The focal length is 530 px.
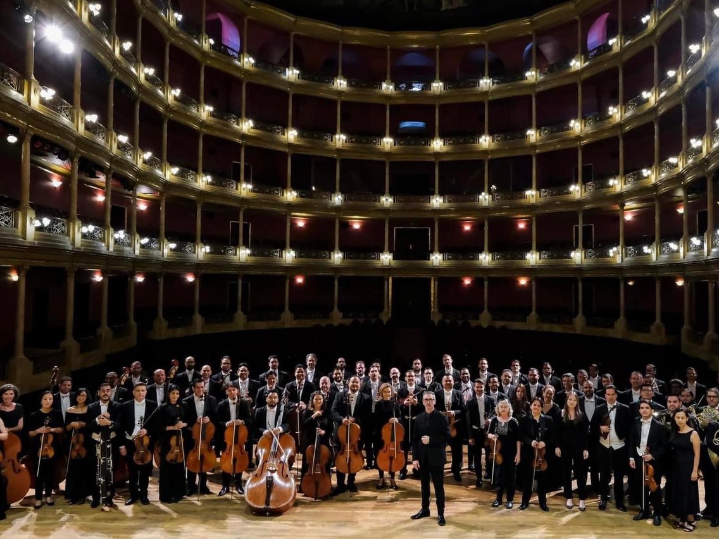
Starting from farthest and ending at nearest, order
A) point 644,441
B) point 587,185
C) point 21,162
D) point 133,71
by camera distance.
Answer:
1. point 587,185
2. point 133,71
3. point 21,162
4. point 644,441

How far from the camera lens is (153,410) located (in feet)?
28.4

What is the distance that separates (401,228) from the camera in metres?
28.6

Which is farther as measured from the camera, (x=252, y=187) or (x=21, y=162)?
(x=252, y=187)

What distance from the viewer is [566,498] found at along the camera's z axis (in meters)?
8.30

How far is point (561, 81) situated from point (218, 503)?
23.1 meters

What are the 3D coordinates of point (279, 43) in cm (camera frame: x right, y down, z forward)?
(-390, -1107, 2618)

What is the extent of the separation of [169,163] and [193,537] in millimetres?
17960

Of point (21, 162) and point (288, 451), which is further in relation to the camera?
point (21, 162)

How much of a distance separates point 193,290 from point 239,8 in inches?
510

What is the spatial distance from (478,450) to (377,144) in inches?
784

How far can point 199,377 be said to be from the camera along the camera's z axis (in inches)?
430

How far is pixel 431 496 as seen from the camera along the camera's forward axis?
8813 mm

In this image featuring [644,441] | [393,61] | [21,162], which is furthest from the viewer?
[393,61]

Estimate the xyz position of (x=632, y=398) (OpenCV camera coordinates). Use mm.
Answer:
(5016, 2362, 9614)

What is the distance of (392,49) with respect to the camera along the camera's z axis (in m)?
27.4

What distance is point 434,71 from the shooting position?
91.4 ft

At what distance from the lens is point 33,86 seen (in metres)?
13.6

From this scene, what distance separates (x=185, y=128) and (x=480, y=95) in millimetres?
14019

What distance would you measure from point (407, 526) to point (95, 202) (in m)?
16.9

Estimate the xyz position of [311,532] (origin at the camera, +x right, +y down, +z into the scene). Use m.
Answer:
(-0.65, 3.65, 7.47)

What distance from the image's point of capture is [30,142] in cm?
1405

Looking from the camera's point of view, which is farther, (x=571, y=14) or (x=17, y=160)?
(x=571, y=14)
